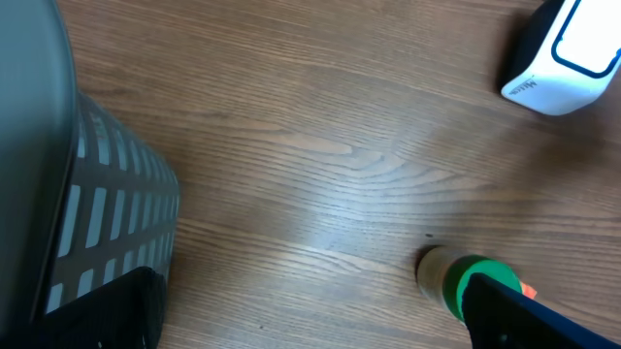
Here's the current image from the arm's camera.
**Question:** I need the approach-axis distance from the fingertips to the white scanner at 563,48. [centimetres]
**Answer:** The white scanner at 563,48: 28.5 centimetres.

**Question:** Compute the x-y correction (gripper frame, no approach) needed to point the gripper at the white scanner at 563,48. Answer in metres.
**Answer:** It's 0.266 metres right and 0.048 metres up in the gripper's frame.

